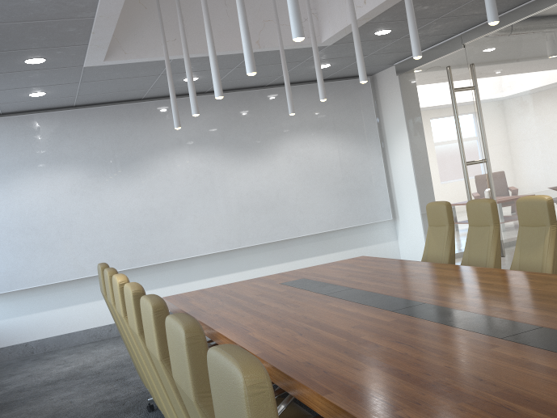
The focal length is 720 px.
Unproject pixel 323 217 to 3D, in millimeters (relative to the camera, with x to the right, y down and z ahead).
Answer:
(752, 132, 11866)

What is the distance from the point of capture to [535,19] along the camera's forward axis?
8116 millimetres

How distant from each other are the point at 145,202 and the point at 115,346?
2.17 metres

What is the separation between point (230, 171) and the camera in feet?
37.4

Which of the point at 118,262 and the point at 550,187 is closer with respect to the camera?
the point at 550,187

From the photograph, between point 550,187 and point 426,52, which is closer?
point 550,187

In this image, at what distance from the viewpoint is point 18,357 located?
10614 mm

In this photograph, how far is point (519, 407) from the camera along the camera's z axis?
2.58 metres

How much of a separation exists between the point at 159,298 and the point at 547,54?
631 centimetres

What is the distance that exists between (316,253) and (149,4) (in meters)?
5.41

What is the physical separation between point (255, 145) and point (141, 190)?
1938mm

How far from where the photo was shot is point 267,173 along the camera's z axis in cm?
1159

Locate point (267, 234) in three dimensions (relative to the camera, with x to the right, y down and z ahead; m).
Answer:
(-0.16, 0.41, 11.57)

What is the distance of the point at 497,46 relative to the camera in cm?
887

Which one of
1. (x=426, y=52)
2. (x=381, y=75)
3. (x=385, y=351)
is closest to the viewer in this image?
(x=385, y=351)

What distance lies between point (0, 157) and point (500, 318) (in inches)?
329

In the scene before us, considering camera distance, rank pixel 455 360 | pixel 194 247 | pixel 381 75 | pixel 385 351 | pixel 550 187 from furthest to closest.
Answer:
pixel 381 75, pixel 194 247, pixel 550 187, pixel 385 351, pixel 455 360

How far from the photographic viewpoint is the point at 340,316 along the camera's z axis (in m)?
4.85

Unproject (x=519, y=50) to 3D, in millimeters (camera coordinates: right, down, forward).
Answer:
(2925, -1923, 8486)

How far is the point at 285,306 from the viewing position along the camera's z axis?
223 inches

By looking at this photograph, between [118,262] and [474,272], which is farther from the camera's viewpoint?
[118,262]

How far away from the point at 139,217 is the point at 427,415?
28.6ft

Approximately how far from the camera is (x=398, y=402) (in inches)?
113
